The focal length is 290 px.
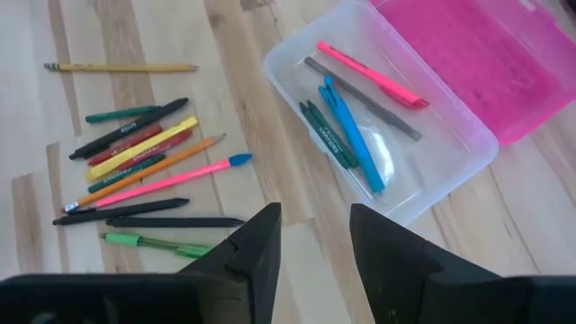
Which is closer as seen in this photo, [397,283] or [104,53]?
[397,283]

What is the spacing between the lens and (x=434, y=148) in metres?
0.303

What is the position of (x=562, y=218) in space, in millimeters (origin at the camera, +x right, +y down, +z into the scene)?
(266, 53, 282)

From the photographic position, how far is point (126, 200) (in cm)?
31.1

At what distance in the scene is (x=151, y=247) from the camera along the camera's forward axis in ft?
0.973

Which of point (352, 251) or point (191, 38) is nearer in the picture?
point (352, 251)

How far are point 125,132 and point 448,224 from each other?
35.4 centimetres

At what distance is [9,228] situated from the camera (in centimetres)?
31.1

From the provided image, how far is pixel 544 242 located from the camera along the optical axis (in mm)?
278

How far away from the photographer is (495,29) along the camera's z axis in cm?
32.9

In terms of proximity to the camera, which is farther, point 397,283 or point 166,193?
point 166,193

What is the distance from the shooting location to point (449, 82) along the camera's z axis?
1.048ft

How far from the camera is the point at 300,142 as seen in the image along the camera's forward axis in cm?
31.5

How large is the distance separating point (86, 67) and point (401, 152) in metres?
0.379

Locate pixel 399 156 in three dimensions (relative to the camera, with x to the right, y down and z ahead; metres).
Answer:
(0.114, -0.008, 0.303)

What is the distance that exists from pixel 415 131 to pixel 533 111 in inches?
4.93

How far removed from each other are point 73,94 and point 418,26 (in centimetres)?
41.4

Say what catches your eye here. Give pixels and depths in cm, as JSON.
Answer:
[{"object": "box", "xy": [414, 162], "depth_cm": 30.1}, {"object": "green pen", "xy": [189, 249], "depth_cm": 29.0}]
